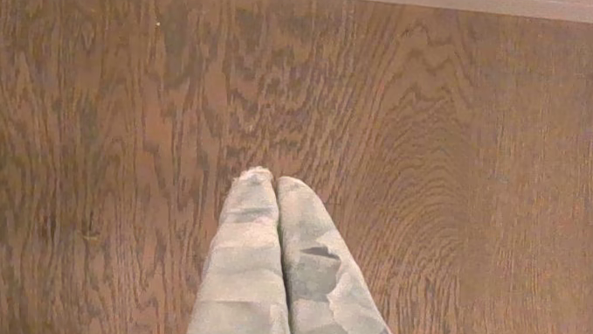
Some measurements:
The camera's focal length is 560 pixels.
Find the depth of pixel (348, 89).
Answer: 64.0 centimetres.
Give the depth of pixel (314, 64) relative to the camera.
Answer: 63.7 centimetres.
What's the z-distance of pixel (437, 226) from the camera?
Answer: 64.3 centimetres.
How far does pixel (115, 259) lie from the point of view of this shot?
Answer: 57.5 centimetres.
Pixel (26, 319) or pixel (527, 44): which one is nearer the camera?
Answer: Pixel (26, 319).
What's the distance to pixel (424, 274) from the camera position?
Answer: 63.5 centimetres.
